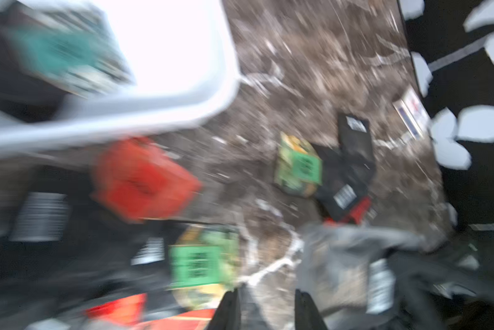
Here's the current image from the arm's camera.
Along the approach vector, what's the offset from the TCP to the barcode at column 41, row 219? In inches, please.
2.7

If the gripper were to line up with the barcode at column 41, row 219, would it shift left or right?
left

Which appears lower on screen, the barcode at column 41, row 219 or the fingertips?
the fingertips

